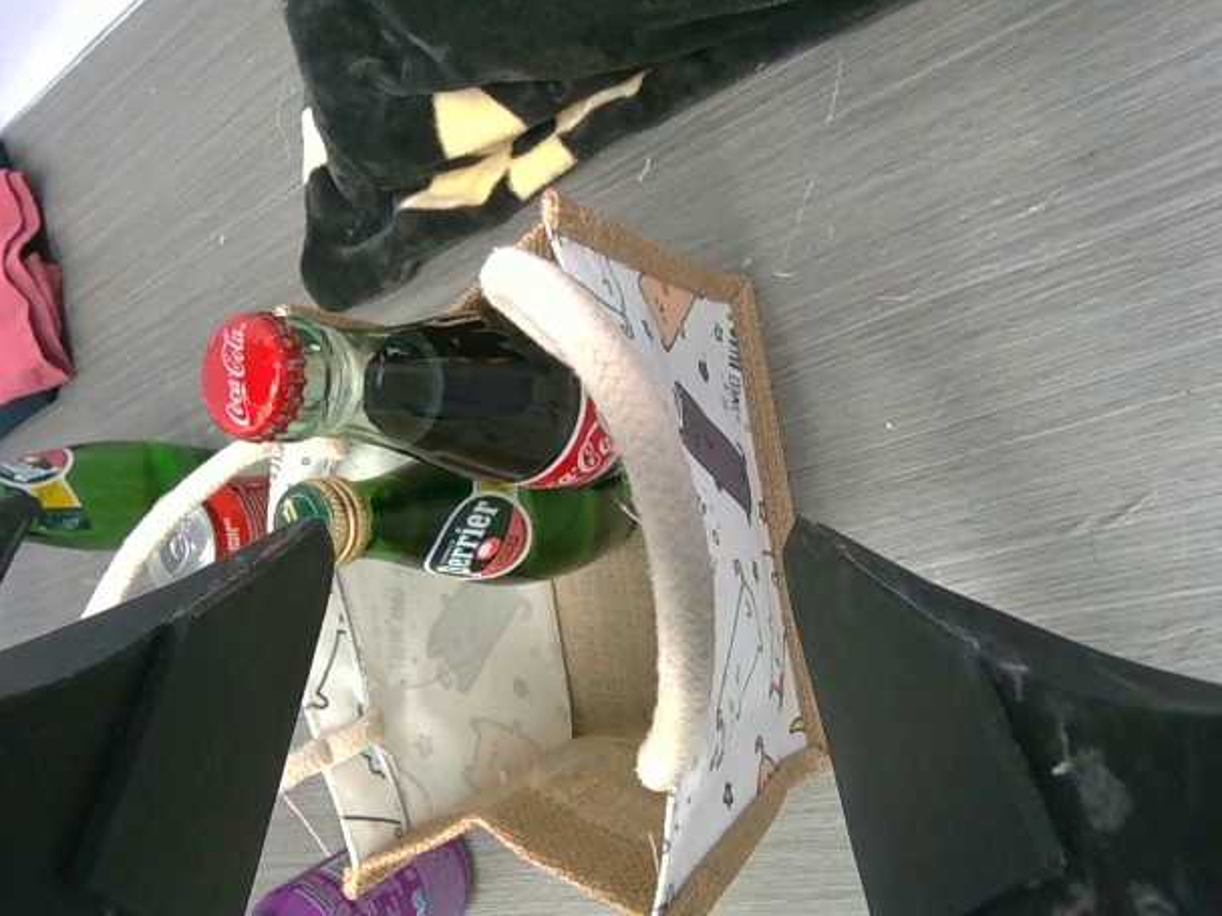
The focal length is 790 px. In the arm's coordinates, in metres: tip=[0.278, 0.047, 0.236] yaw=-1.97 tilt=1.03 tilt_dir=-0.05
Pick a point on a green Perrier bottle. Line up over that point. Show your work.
Green Perrier bottle: at (97, 488)
Going straight down, the gripper lands at: (820, 508)
Offset right in the image ≈ -0.385 m
Offset up in the image ≈ 0.010 m
Image right, in the arm's axes = (cos(yaw), sin(yaw)) = (cos(-1.97), sin(-1.97)) = (-0.389, -0.921)
Image up, in the arm's axes = (-sin(yaw), cos(yaw)) = (0.921, -0.389)
Move = offset right × image right + offset up × image up = -0.385 × (-0.389, -0.921) + 0.010 × (0.921, -0.389) = (0.159, 0.351) m
New position = tip + move = (0.278, 0.047) + (0.159, 0.351) = (0.437, 0.398) m
Length of the move = √(0.159² + 0.351²) = 0.385 m
Already lined up (within 0.02 m)? 0.385 ≥ 0.02, so no
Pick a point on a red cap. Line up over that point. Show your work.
Red cap: at (252, 363)
Going straight down, the gripper lands at: (820, 508)
Offset right in the image ≈ -0.058 m
Offset up in the image ≈ 0.035 m
Image right, in the arm's axes = (cos(yaw), sin(yaw)) = (cos(-1.97), sin(-1.97)) = (-0.389, -0.921)
Image up, in the arm's axes = (-sin(yaw), cos(yaw)) = (0.921, -0.389)
Move = offset right × image right + offset up × image up = -0.058 × (-0.389, -0.921) + 0.035 × (0.921, -0.389) = (0.055, 0.040) m
New position = tip + move = (0.278, 0.047) + (0.055, 0.040) = (0.333, 0.087) m
Length of the move = √(0.055² + 0.040²) = 0.068 m
Already lined up (within 0.02 m)? 0.068 ≥ 0.02, so no
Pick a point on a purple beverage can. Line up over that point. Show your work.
Purple beverage can: at (431, 886)
Going straight down, the gripper lands at: (820, 508)
Offset right in the image ≈ -0.194 m
Offset up in the image ≈ -0.196 m
Image right, in the arm's axes = (cos(yaw), sin(yaw)) = (cos(-1.97), sin(-1.97)) = (-0.389, -0.921)
Image up, in the arm's axes = (-sin(yaw), cos(yaw)) = (0.921, -0.389)
Move = offset right × image right + offset up × image up = -0.194 × (-0.389, -0.921) + (-0.196) × (0.921, -0.389) = (-0.105, 0.255) m
New position = tip + move = (0.278, 0.047) + (-0.105, 0.255) = (0.173, 0.302) m
Length of the move = √((-0.105)² + 0.255²) = 0.276 m
Already lined up (within 0.02 m)? 0.276 ≥ 0.02, so no
